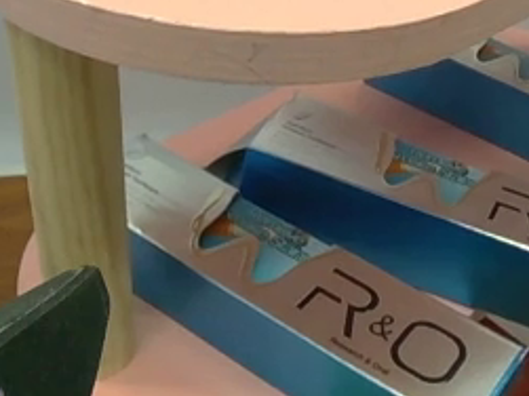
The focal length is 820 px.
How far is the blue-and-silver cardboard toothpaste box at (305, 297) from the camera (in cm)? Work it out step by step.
Actual size ≈ 5.4 cm
Edge pixels: (261, 376), (333, 249)
Apparent size = √((333 - 261)² + (376 - 249)²) = 146 px
Depth = focal length · actual size / apparent size = 820 · 5.4 / 146 = 30.3 cm
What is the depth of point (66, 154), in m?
0.242
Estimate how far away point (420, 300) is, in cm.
30.7
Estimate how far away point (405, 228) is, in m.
0.353
